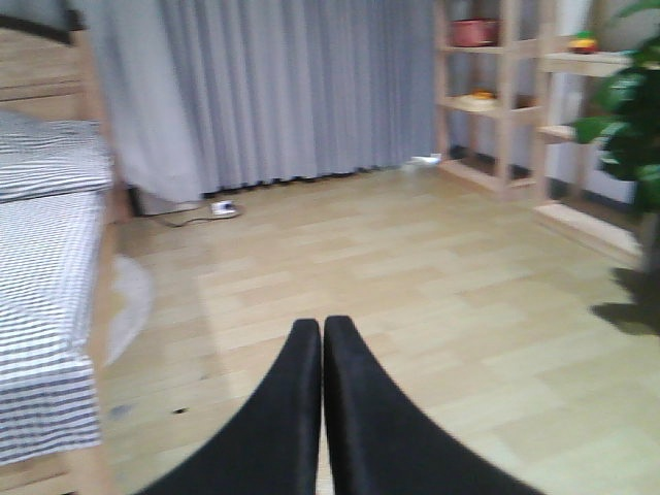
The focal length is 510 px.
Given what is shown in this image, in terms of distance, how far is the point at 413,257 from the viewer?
2.090 meters

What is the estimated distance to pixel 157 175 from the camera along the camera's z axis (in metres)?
2.832

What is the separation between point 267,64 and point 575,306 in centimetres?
212.3

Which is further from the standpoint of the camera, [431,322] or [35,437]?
[431,322]

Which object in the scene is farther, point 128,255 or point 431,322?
point 128,255

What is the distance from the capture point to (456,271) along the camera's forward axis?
6.407ft

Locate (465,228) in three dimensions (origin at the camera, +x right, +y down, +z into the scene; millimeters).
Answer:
(657, 13, 2313)

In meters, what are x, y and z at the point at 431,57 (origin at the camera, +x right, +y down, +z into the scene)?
(0.735, -1.109, 3.387)

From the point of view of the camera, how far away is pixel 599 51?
222.7 cm

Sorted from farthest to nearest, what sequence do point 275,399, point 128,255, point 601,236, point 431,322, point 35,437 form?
1. point 128,255
2. point 601,236
3. point 431,322
4. point 35,437
5. point 275,399

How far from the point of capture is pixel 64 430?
3.157 ft

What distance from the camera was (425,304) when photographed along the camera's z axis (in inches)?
68.29

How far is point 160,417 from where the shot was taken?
142.3cm

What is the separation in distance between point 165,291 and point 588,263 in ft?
5.717

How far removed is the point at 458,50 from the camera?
2.941 metres

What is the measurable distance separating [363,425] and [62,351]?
1.026 metres

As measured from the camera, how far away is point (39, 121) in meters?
2.513

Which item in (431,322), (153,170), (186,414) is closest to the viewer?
(186,414)

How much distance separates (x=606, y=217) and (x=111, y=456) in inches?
87.57

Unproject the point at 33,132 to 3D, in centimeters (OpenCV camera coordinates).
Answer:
(-132.2, -43.0, 238.4)

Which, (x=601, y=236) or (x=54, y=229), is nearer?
(x=54, y=229)

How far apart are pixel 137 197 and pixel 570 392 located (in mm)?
2379

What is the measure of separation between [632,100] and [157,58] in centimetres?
222.5
